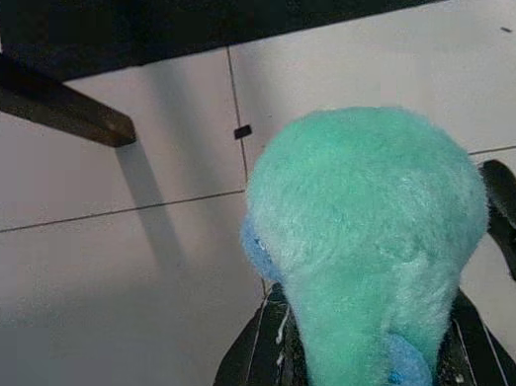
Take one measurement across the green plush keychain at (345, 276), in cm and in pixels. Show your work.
Actual span: about 4.3 cm
Opposite edges: (246, 251), (452, 303)
Span in pixels = sqrt((452 - 246)^2 + (303 - 251)^2) = 212 px
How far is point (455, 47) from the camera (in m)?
0.597
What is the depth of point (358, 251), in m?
0.069
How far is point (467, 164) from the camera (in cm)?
8.5
